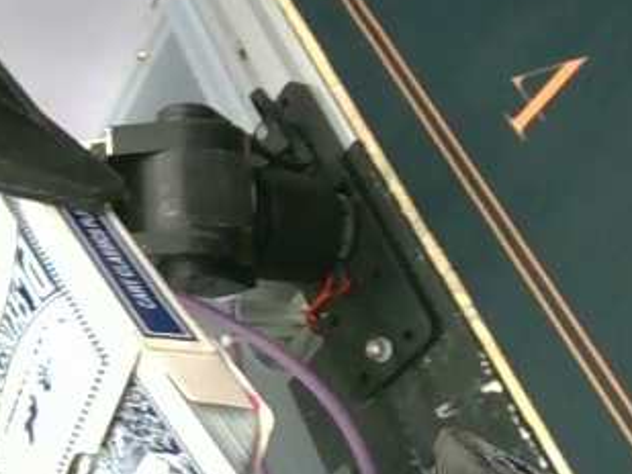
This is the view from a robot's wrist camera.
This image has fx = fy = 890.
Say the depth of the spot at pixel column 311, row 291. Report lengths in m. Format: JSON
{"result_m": 0.523}
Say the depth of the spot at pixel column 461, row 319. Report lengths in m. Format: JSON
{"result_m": 0.457}
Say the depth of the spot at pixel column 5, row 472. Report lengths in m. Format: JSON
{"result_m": 0.182}
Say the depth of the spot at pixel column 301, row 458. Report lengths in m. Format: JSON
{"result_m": 0.529}
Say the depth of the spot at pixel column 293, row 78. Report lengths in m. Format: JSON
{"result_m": 0.582}
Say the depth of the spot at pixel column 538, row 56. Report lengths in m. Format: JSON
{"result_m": 0.440}
